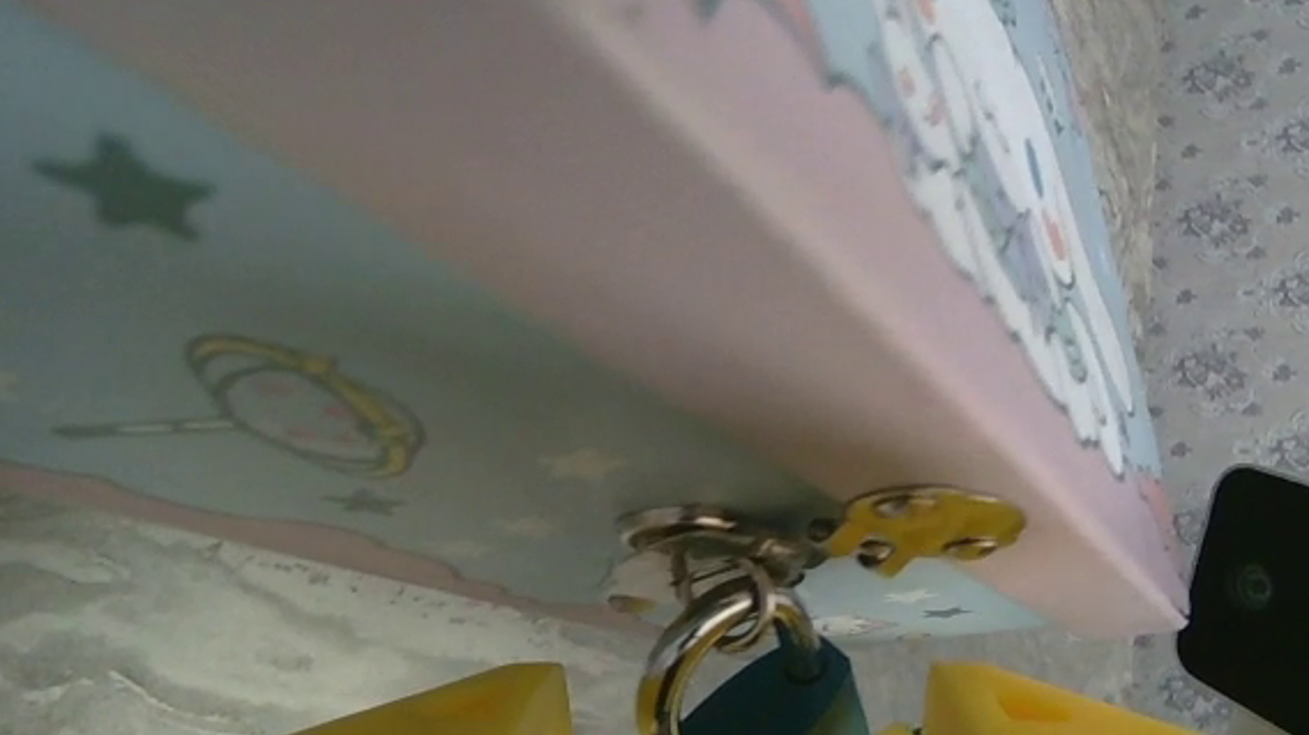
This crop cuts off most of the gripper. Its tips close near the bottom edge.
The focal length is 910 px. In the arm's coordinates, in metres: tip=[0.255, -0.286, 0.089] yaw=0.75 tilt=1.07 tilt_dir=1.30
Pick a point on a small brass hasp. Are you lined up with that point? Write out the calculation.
Small brass hasp: at (918, 517)
Where the gripper would land, going straight down: (745, 712)
Offset right in the image ≈ 0.002 m
Offset up in the image ≈ 0.021 m
Image right, in the arm's axes = (cos(yaw), sin(yaw)) = (cos(0.75), sin(0.75)) = (0.732, 0.682)
Image up, in the arm's axes = (-sin(yaw), cos(yaw)) = (-0.682, 0.732)
Move = offset right * image right + offset up * image up = 0.002 * (0.732, 0.682) + 0.021 * (-0.682, 0.732) = (-0.013, 0.017) m
New position = tip + move = (0.255, -0.286) + (-0.013, 0.017) = (0.242, -0.269) m
Length of the move = sqrt((-0.013)^2 + 0.017^2) = 0.021 m
Lined up (within 0.02 m)? 0.021 >= 0.02, so no
